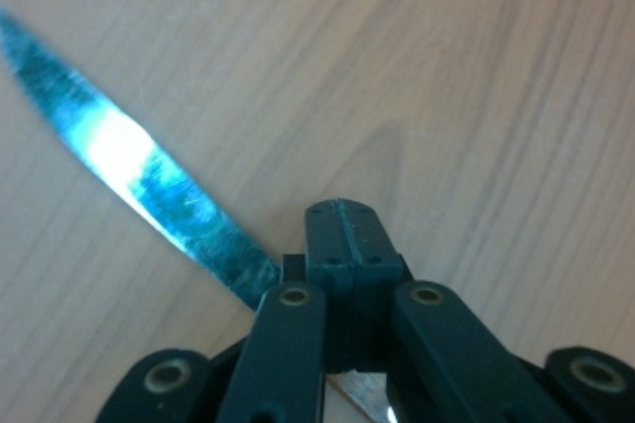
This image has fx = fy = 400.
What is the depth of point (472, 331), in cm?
6.1
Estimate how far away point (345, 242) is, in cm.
8.3
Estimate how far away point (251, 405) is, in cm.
4.8
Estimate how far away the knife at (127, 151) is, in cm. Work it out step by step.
Real size: about 1.8 cm
Endpoints: (101, 179), (146, 132)
Size in pixels = sqrt((146 - 101)^2 + (179 - 132)^2) = 65 px
Depth = focal length * real size / size in pixels = 400 * 1.8 / 65 = 11.1 cm
